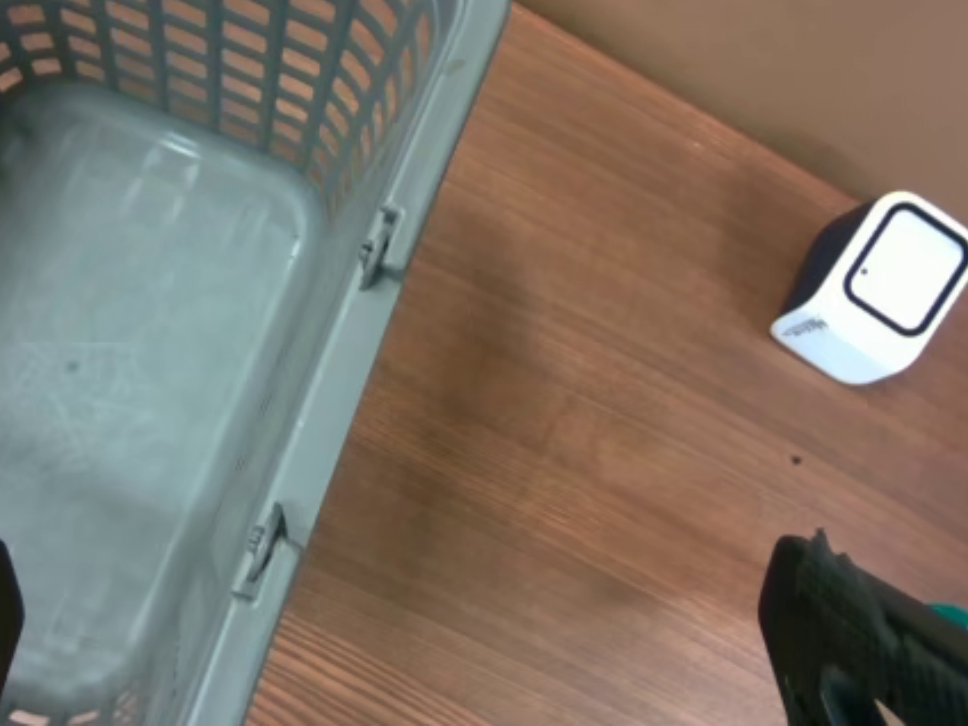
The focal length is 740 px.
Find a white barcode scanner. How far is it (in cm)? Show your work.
Pixel: (886, 270)
Edge pixels: (819, 369), (929, 204)
Size in the image = sqrt((929 - 819)^2 + (369 - 204)^2) = 198 px
True size ≈ 14.2 cm
Distance from the camera = focal length * true size / size in the image = 740 * 14.2 / 198 = 53.1 cm
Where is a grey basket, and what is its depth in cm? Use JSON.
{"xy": [60, 131], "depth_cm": 51.5}
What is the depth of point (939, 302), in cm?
53.4
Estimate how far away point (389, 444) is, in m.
0.51
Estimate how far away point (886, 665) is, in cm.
7.1
